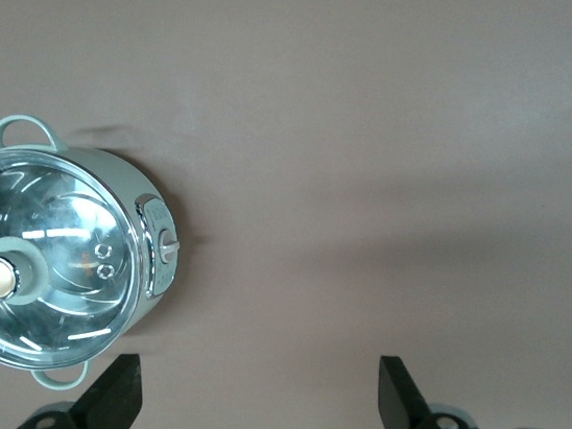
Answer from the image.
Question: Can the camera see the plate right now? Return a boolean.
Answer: False

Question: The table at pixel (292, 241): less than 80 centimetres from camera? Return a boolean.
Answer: True

